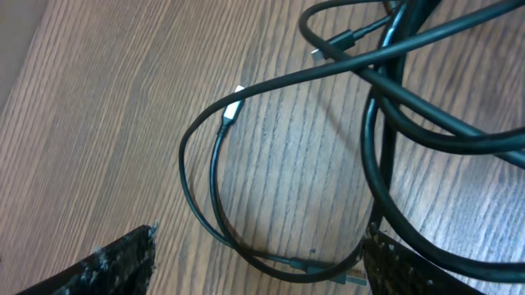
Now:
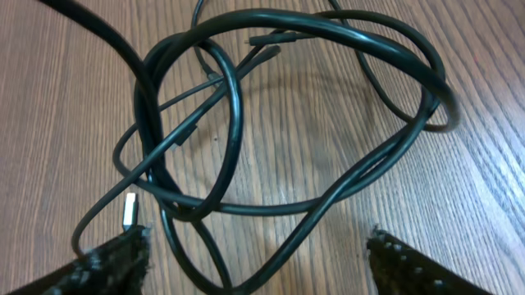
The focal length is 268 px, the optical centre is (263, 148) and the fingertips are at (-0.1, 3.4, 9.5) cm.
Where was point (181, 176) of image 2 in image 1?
[302, 92]
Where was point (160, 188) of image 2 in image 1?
[391, 81]
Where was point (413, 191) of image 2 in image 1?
out of view
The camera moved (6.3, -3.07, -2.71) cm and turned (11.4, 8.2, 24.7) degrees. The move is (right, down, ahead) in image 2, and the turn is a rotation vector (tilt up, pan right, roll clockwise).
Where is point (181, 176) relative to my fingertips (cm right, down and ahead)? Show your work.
Same point in image 1: (302, 92)
Lens distortion: small
Without the rotation = (302, 92) rotated by (-11.4, -8.2, -24.7) degrees = (249, 142)
Shift in x = 249 - 181 = 68 px
Pixels from centre = 249 - 263 = -14 px
Depth = (focal length * move right - pixels from centre * move ahead) / shift = (268 * 6.3 - (-14) * (-2.71)) / 68 = (1688.4 - 37.94) / 68 = 1650.46 / 68 = 24.3 cm
Right of the camera = (x - centre x) * depth / focal length = (181 - 263) * 24.3 / 268 = -7.4 cm
Down from the camera = (y - centre y) * depth / focal length = (176 - 148) * 24.3 / 268 = 2.5 cm
Offset = (right, down, depth) - fingertips = (-7.4, 2.5, 24.3) - (-0.1, 3.4, 9.5) = (-7.3, -0.9, 14.8) cm
Between the fingers? no
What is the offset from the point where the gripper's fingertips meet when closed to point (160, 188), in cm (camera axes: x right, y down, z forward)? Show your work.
Same point in image 1: (391, 81)
Lens distortion: small
Without the rotation = (391, 81) rotated by (-11.4, -8.2, -24.7) degrees = (319, 101)
Shift in x = 319 - 160 = 159 px
Pixels from centre = 319 - 263 = 56 px
Depth = (focal length * move right - pixels from centre * move ahead) / shift = (268 * 6.3 - 56 * (-2.71)) / 159 = (1688.4 - (-151.76)) / 159 = 1840.16 / 159 = 11.6 cm
Right of the camera = (x - centre x) * depth / focal length = (160 - 263) * 11.6 / 268 = -4.5 cm
Down from the camera = (y - centre y) * depth / focal length = (188 - 148) * 11.6 / 268 = 1.7 cm
Offset = (right, down, depth) - fingertips = (-4.5, 1.7, 11.6) - (-0.1, 3.4, 9.5) = (-4.4, -1.7, 2.1) cm
Between the fingers? no
